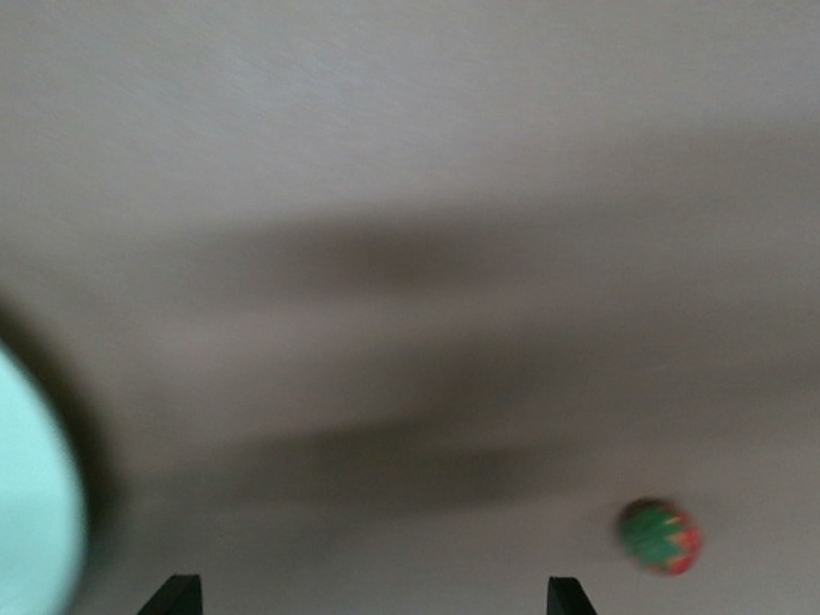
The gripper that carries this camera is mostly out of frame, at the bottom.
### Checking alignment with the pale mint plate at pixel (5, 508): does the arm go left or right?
left

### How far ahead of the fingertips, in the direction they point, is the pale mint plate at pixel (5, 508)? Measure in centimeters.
6.7 cm

